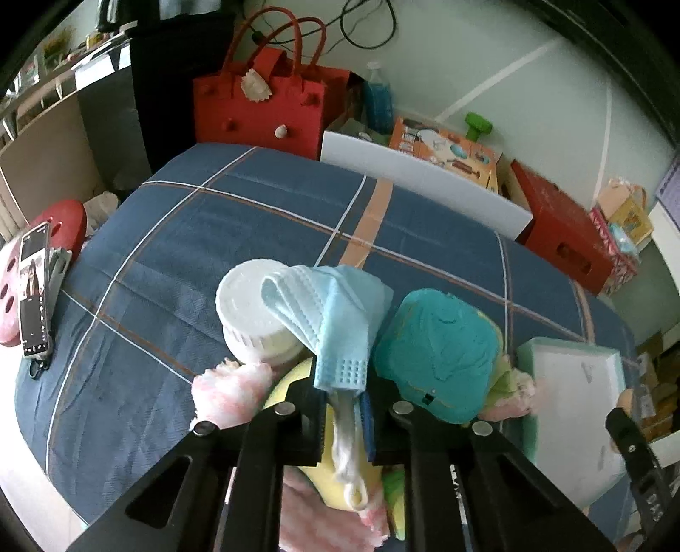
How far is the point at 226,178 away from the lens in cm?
33.3

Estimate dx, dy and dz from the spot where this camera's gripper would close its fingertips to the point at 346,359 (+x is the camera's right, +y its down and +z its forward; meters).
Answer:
(0.003, -0.009, -0.034)

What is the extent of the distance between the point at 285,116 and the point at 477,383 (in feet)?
1.606

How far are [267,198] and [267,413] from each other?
0.993ft

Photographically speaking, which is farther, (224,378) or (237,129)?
(237,129)

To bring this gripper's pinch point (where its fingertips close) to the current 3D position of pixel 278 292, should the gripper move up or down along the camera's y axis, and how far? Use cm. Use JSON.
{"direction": "up", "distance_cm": 3.4}

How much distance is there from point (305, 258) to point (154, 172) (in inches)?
17.95

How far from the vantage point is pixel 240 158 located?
36.9 cm

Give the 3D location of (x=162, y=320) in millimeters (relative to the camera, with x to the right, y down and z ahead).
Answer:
(-172, 28, 213)

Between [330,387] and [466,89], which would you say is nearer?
[330,387]

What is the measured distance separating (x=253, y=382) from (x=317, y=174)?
330 millimetres

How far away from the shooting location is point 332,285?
0.380 feet

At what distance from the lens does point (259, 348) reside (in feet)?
0.452

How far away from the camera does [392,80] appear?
1.660ft

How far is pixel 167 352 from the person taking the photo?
200 millimetres

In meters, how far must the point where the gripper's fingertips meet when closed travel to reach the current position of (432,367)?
0.061

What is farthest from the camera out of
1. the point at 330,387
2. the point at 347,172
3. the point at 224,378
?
the point at 347,172

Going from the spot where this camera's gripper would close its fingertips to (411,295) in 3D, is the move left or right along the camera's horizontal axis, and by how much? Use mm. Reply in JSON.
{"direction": "right", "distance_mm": 52}

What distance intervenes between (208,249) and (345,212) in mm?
177

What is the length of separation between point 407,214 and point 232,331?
304mm

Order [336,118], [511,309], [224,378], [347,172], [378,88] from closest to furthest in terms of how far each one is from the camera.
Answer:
[224,378] → [511,309] → [347,172] → [336,118] → [378,88]

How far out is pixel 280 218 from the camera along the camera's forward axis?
0.305m

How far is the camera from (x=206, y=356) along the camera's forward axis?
208 mm

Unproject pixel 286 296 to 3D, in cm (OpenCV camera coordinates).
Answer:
(-2.2, 0.2, 11.1)

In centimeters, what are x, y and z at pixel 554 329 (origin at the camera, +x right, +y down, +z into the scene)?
(32.5, 5.7, 29.1)

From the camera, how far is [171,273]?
0.782 feet

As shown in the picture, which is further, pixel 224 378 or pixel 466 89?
pixel 466 89
